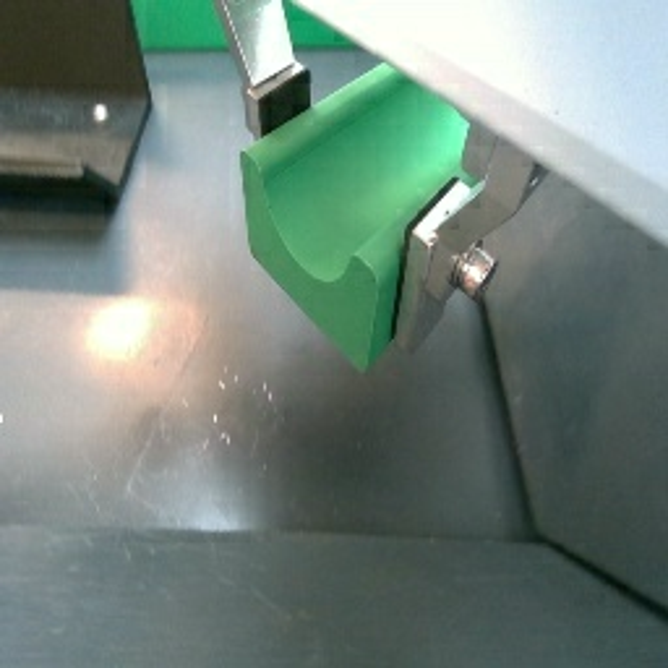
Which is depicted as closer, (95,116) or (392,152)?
(392,152)

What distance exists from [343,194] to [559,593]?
12.4 cm

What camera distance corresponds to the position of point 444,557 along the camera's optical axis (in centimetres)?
14.3

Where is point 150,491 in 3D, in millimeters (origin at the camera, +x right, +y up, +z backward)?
(-71, -48, -163)

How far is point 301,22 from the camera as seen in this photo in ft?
1.049

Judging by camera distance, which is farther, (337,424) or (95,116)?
(95,116)

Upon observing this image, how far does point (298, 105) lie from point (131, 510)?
133 mm

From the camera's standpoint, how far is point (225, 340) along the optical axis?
0.650 ft

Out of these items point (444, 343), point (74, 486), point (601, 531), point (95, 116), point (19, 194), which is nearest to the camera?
point (601, 531)

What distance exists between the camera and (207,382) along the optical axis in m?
0.187

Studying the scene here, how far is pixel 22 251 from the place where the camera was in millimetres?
214

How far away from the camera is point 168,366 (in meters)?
0.189

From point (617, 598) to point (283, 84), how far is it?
0.168 m

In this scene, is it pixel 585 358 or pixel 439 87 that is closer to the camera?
pixel 439 87

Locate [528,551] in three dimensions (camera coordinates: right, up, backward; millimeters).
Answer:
(75, -61, -149)

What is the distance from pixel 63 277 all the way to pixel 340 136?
0.154m

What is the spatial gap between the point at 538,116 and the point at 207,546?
134 mm

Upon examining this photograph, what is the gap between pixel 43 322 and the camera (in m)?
0.196

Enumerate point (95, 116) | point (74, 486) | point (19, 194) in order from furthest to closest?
point (95, 116)
point (19, 194)
point (74, 486)

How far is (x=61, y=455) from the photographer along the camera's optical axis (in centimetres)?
16.7

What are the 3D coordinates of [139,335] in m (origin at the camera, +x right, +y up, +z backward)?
(-0.090, 0.000, -0.196)

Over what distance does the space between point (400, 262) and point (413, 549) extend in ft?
0.265

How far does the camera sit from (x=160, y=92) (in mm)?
290
